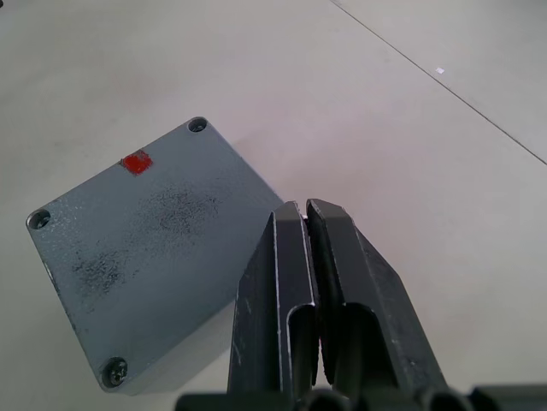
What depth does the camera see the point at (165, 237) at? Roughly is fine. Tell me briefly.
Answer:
The depth is 112 millimeters.
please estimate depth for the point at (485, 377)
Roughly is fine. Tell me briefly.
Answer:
Approximately 132 millimeters.
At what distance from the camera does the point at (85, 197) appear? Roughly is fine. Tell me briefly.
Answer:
120 millimeters from the camera.
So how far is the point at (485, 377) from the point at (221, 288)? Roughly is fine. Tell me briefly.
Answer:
114 millimeters or so.
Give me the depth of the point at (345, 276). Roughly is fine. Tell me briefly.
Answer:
Around 64 millimeters.
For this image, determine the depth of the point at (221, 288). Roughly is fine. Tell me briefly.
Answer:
Looks like 103 millimeters.
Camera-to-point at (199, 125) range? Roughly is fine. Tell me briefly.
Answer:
Depth: 143 millimeters.
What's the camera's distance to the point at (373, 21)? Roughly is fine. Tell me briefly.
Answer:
Around 260 millimeters.
